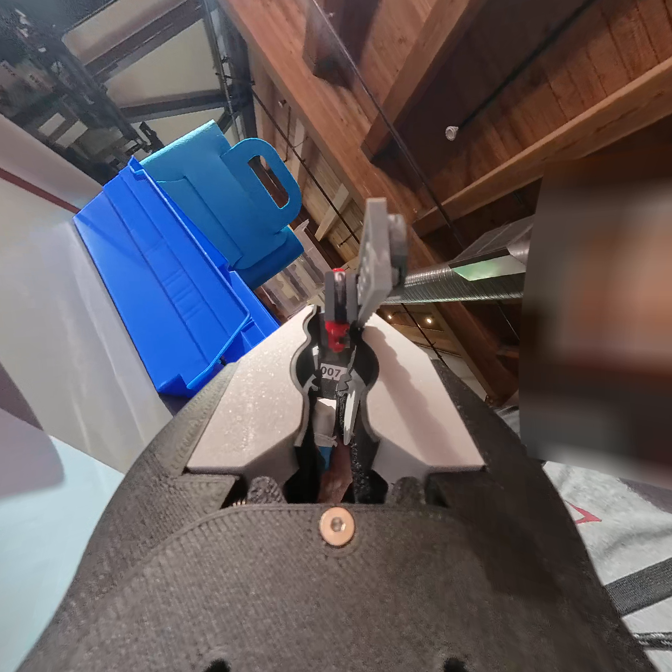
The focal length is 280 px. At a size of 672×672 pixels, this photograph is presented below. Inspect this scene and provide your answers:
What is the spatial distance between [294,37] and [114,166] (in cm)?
284.1

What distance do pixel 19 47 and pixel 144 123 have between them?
1916 millimetres

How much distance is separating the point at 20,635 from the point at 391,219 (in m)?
0.16

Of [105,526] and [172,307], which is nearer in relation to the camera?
[105,526]

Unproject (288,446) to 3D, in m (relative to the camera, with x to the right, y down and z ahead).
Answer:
(-0.012, 0.027, 0.069)

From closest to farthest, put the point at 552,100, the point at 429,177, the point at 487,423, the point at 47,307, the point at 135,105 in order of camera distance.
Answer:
the point at 487,423
the point at 47,307
the point at 552,100
the point at 429,177
the point at 135,105

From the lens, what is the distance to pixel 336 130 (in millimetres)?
3710

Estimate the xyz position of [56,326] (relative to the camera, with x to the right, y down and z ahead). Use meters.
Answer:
(-0.187, -0.006, 0.189)

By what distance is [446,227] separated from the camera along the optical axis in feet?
12.82

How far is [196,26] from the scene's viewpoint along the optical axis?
4.00m

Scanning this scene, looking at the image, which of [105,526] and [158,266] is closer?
[105,526]

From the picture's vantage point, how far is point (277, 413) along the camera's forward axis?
0.08 meters

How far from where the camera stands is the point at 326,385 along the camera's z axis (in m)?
0.25

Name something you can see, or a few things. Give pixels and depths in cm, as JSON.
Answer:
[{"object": "blue bin", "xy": [174, 291], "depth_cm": 26.1}, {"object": "grey table", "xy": [54, 327], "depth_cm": 18.7}, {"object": "lighter blue handled case", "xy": [236, 189], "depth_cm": 59.3}, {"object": "small lego assembly", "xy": [376, 261], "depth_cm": 7.5}]

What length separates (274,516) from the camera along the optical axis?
5.2cm

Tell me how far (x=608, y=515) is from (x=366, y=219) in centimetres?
32.0

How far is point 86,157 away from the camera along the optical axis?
137.61 inches

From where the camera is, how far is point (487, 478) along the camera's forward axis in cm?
6.2
